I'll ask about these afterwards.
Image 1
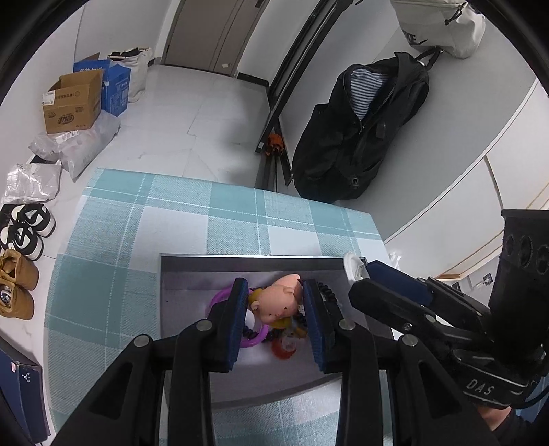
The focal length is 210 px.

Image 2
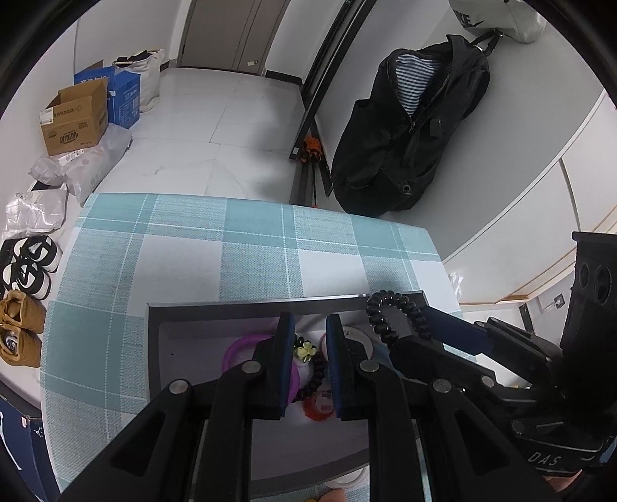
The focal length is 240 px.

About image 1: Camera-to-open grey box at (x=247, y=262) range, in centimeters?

approx. 15.0 centimeters

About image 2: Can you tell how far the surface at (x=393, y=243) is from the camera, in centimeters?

approx. 28.3 centimeters

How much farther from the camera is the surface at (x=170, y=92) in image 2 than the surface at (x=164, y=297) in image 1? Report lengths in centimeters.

91.7 centimeters

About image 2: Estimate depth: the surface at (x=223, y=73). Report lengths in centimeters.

approx. 149.5 centimeters

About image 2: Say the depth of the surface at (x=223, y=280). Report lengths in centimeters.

approx. 18.2 centimeters

